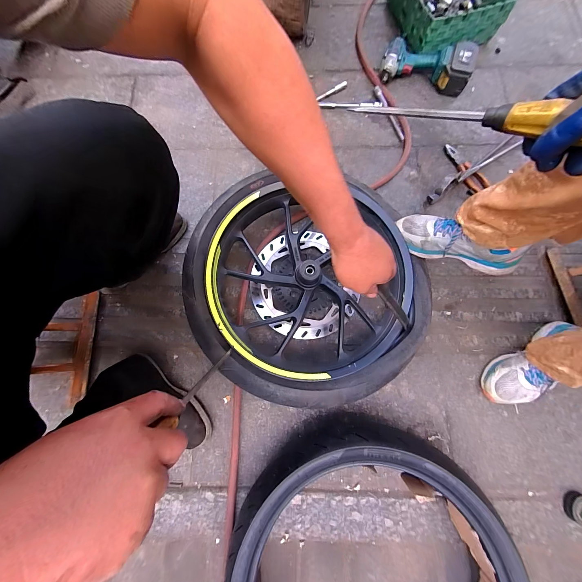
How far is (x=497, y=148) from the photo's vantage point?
74.5 cm

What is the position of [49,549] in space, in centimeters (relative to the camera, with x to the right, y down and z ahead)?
(-12.4, 13.3, 12.6)

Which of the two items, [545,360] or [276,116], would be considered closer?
[276,116]

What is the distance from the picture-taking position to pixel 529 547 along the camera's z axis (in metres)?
0.535

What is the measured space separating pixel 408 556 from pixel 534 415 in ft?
1.430

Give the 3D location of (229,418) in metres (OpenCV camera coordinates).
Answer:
(-0.149, 0.311, 0.601)

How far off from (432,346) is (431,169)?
20.39 inches

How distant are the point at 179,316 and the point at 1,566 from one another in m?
0.568

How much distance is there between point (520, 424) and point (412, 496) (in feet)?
1.025

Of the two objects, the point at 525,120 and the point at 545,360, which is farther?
the point at 545,360

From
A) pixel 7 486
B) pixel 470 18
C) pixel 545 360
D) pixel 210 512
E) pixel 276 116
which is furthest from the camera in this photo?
pixel 470 18

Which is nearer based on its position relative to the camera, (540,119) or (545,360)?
(540,119)

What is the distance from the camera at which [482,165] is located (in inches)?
27.09

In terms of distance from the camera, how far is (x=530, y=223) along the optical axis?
411mm

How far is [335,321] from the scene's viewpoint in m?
0.632

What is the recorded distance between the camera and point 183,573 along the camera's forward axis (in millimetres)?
543

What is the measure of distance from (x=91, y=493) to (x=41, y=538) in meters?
0.023

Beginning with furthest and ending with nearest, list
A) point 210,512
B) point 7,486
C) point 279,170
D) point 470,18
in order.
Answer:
point 470,18, point 210,512, point 279,170, point 7,486

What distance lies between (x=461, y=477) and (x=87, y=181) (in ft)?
2.539

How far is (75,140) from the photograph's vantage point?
0.284m

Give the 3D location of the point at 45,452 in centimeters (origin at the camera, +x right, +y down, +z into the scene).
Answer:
(-15.2, 10.0, 15.2)

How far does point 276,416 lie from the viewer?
0.600 metres

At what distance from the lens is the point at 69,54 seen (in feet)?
2.880
